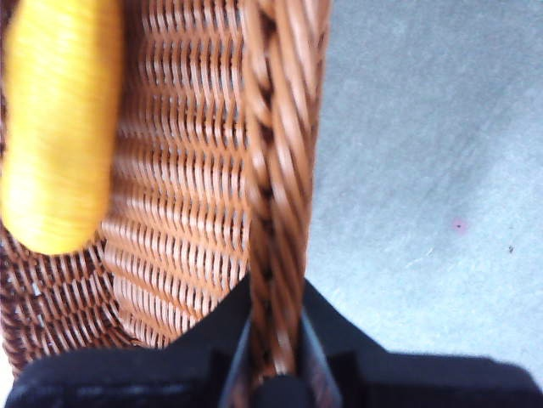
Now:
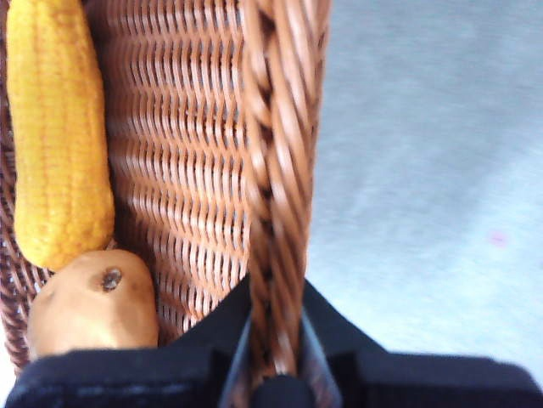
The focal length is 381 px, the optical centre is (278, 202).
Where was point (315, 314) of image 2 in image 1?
on the gripper
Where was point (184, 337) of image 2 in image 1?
on the gripper
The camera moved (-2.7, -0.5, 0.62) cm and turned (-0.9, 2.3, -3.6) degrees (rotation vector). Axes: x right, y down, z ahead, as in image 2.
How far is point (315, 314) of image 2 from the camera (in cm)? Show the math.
In image 1: it moves with the camera, so can't triangulate
Depth ≈ 9.5 cm
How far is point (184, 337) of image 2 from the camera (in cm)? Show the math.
In image 1: it moves with the camera, so can't triangulate
Depth ≈ 8.4 cm
